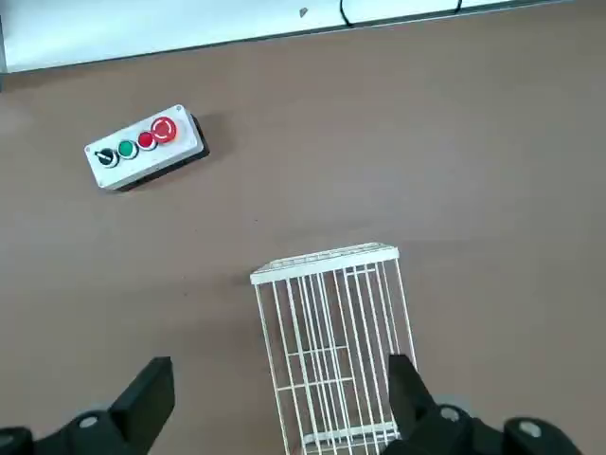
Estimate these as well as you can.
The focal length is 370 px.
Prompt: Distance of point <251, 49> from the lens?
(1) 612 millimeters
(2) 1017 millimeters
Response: 1

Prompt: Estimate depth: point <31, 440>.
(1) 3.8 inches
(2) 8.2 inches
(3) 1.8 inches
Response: 1

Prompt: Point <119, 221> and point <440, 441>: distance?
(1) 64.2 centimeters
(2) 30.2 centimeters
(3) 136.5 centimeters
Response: 1

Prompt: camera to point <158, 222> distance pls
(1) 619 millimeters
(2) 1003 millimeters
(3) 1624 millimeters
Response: 1

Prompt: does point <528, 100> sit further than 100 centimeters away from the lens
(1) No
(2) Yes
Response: 1

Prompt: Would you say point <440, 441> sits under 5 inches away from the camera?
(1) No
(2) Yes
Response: 2

